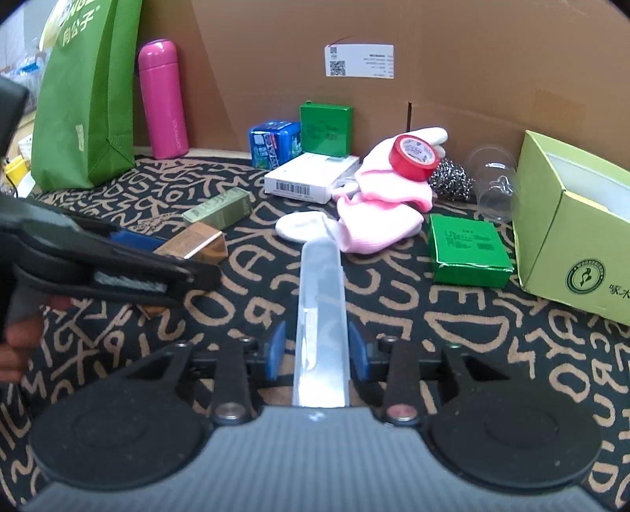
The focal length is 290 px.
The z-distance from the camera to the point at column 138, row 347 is 14.2cm.
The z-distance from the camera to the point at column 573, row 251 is 13.5cm.
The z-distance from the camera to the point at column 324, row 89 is 30.3cm.
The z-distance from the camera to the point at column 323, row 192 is 24.7cm.
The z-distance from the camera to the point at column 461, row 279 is 17.6cm.
